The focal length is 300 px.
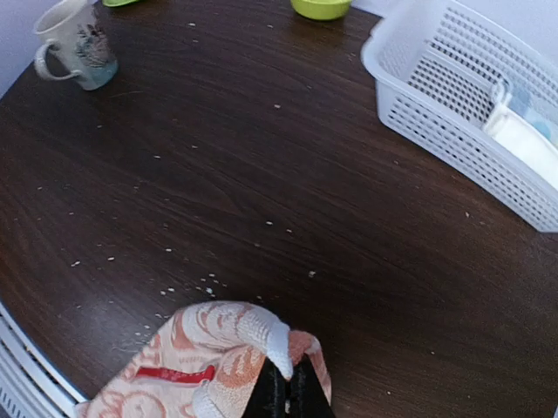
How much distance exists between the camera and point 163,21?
1.438 ft

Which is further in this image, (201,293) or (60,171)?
(60,171)

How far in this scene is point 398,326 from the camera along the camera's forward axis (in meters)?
0.261

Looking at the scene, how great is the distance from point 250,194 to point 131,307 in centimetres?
17.7

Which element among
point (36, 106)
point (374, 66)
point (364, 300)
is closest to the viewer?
point (374, 66)

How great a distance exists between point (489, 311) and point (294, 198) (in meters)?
0.257

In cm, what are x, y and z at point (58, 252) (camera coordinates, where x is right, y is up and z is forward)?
(-27.7, -5.6, 28.9)

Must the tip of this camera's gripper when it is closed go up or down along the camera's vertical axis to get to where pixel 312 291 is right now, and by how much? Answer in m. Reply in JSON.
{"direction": "down", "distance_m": 0.026}

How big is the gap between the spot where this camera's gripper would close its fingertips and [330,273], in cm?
19.5

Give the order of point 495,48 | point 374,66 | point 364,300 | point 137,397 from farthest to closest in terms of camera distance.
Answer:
point 495,48 → point 364,300 → point 374,66 → point 137,397

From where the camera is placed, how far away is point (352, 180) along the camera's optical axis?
0.316 meters

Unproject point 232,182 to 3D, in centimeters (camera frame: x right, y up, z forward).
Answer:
(-5.5, 2.7, 31.7)

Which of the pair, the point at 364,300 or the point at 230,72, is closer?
the point at 364,300

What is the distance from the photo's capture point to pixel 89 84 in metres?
0.368

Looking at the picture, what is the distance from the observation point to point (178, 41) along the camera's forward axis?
411 mm

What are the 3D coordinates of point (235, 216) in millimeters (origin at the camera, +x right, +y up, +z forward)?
(-49, -9, 303)

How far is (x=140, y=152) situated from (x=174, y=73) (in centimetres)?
13.8

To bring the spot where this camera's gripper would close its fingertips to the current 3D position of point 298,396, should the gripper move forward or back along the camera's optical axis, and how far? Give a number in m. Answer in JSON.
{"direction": "back", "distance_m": 0.026}

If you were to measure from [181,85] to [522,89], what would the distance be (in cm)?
48.2

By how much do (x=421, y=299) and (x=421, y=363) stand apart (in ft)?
0.221

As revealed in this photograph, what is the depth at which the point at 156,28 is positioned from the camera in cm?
43.1

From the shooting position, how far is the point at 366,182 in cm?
31.6

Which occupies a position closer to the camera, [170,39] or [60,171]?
[60,171]

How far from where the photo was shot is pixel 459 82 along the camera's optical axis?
1.215ft

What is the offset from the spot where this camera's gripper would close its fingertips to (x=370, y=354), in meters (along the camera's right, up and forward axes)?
(0.082, -0.087, 0.160)

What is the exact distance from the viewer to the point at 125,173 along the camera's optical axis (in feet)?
1.064

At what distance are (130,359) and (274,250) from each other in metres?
0.192
